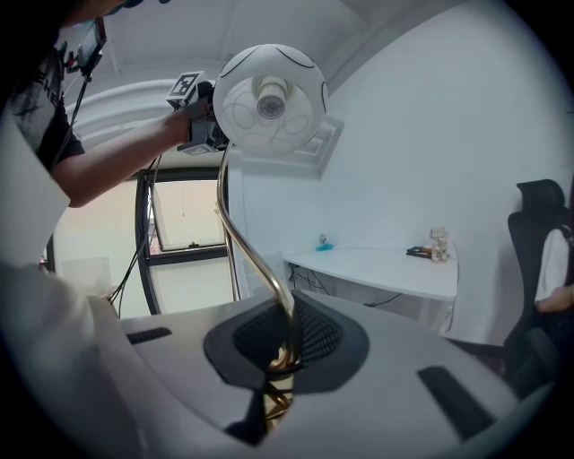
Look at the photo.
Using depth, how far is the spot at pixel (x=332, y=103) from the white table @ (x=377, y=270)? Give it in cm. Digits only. 177.7
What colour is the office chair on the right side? Black
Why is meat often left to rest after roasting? So it keeps its juices
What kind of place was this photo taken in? An indoor room with white walls
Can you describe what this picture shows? A fisheye view of a white room shows a lamp with a curved gold stem in front, a person's arm holding a device on the left, and a table and a chair on the right.
